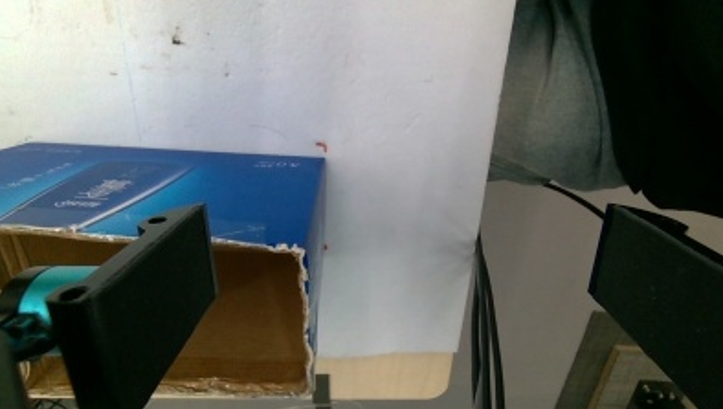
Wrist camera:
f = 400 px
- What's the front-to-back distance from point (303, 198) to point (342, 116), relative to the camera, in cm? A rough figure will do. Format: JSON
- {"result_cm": 8}
